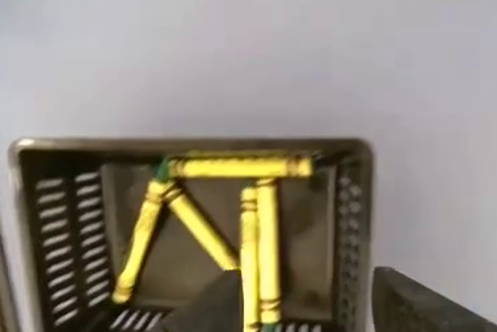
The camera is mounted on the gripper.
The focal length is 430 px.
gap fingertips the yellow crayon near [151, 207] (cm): 13.6
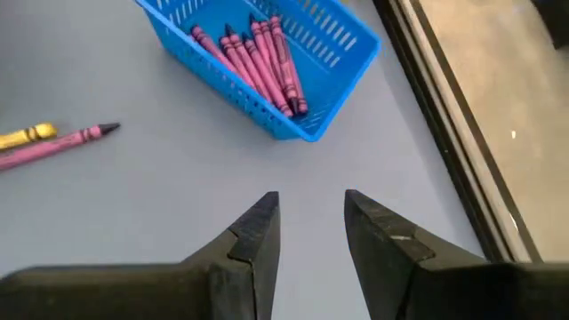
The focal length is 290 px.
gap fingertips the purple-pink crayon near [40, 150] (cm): 18.6
